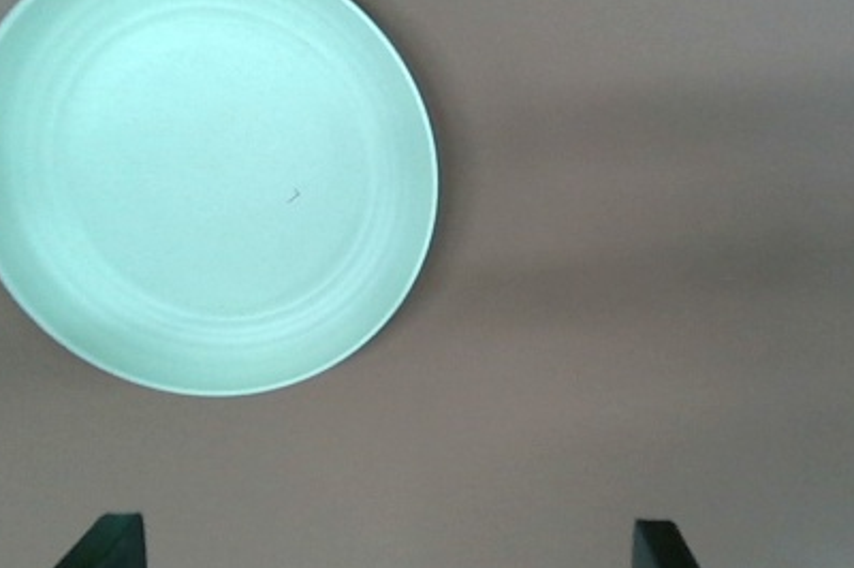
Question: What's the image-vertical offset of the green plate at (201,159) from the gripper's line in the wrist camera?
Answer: 69mm up

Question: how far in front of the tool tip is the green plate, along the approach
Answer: 263mm

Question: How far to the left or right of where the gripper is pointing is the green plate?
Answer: 113mm to the left

